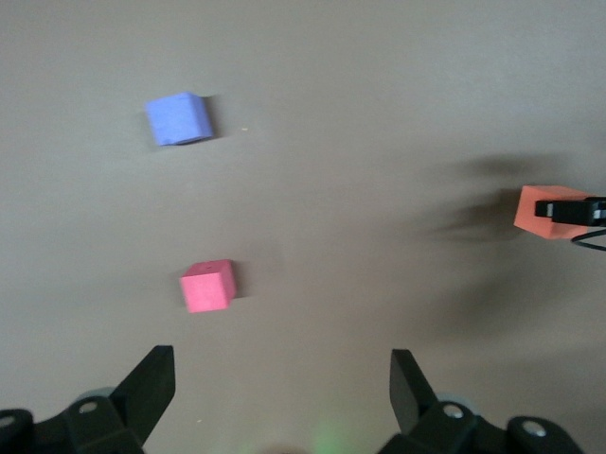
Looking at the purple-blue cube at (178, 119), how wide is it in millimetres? roughly 83mm
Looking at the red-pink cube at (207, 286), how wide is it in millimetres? roughly 87mm
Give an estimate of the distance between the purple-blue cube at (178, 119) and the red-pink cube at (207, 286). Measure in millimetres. roughly 238mm
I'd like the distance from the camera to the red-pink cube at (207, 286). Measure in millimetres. roughly 544mm
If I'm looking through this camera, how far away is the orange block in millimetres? roughly 499mm
